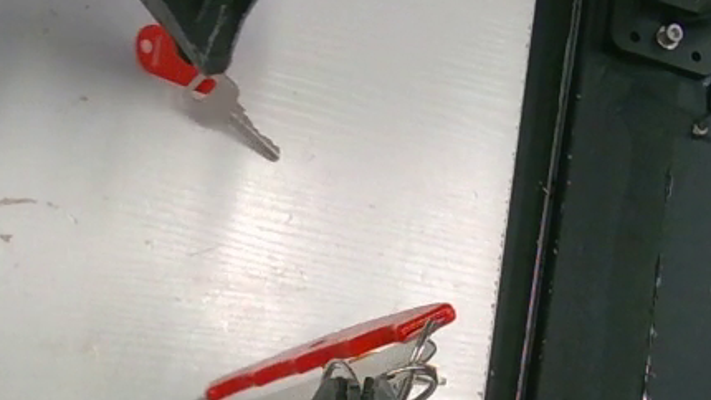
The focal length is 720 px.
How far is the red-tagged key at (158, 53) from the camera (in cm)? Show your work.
True size: about 3.7 cm
Endpoints: (139, 32), (193, 90)
Apparent size = sqrt((193 - 139)^2 + (90 - 32)^2) = 79 px
Distance from the camera = focal length * true size / apparent size = 720 * 3.7 / 79 = 33.7 cm
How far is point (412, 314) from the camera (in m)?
0.352
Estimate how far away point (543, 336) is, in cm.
37.6
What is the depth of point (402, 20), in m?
0.371
